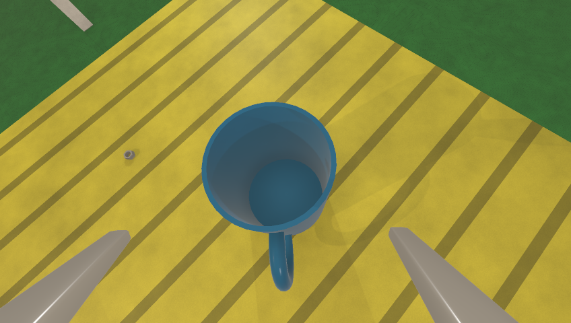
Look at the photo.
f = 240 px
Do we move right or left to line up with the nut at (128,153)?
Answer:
left
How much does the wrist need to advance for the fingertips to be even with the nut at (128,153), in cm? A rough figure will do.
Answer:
18 cm
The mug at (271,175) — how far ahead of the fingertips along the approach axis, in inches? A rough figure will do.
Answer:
5 in
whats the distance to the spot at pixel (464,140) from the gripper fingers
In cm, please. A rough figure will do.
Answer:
24 cm
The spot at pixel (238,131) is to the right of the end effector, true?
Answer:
no
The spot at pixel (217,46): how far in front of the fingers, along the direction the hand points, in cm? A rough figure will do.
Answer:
27 cm
